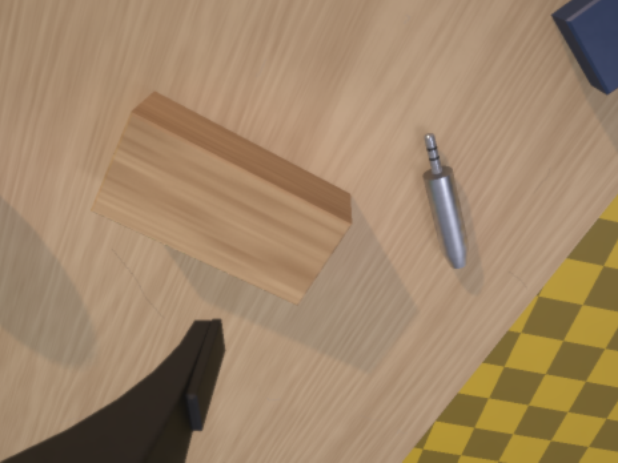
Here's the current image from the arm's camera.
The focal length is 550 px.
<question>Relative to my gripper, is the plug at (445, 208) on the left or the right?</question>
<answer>right</answer>
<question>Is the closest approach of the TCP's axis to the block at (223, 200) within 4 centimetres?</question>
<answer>No</answer>
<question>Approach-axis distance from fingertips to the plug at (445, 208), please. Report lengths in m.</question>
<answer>0.088</answer>
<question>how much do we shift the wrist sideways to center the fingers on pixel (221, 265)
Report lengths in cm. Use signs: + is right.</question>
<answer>-5.4</answer>
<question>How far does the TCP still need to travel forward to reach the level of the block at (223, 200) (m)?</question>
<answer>0.073</answer>
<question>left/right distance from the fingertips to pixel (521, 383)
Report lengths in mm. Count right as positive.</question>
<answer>61</answer>
